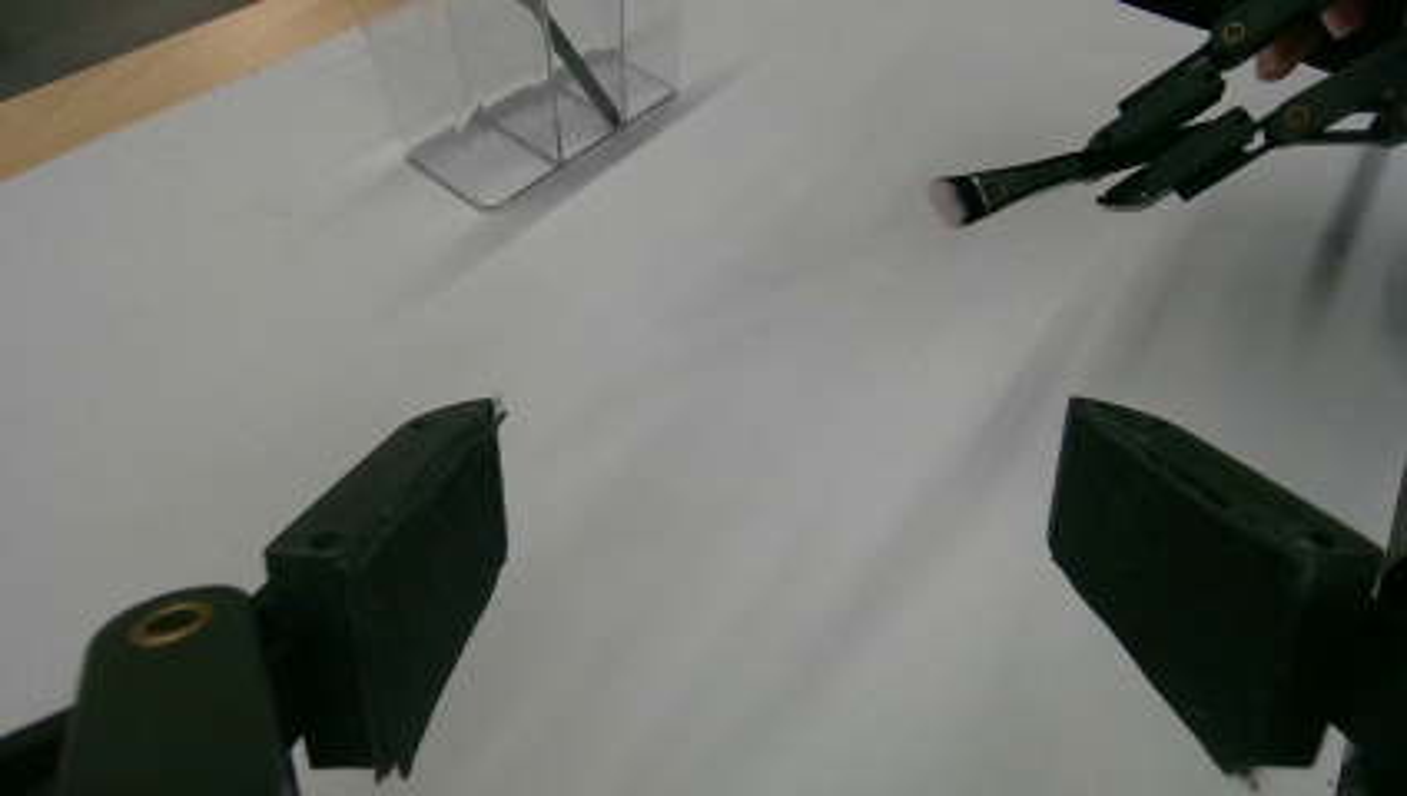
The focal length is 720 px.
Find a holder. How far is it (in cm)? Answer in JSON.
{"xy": [519, 77], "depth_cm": 27.5}
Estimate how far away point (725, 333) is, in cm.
27.5
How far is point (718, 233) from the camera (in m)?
0.307
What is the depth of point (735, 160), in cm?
33.5
